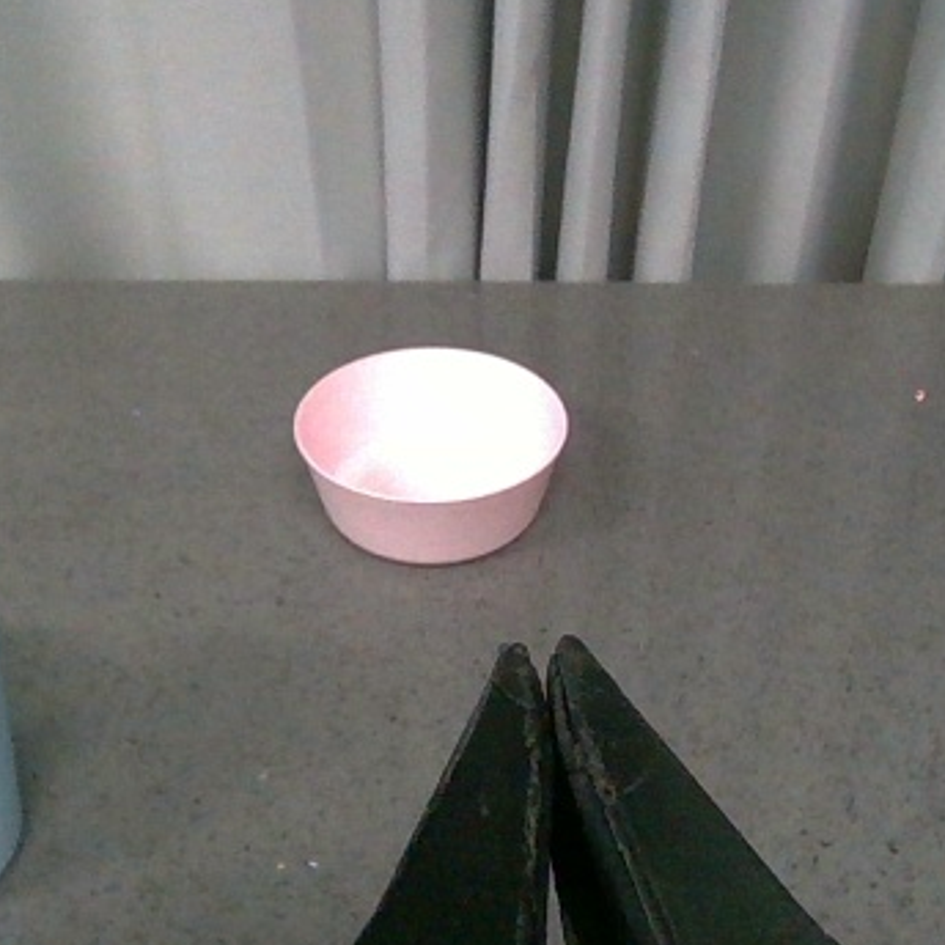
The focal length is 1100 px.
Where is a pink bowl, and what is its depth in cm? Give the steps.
Location: (429, 446)
Edges: (303, 456), (556, 456)
Apparent size = 556 - 303 = 253 px
True size ~ 11.3 cm
Depth = focal length * true size / apparent size = 1100 * 11.3 / 253 = 49.1 cm
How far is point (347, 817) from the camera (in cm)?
36.5
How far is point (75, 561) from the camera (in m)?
0.48
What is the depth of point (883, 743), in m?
0.39
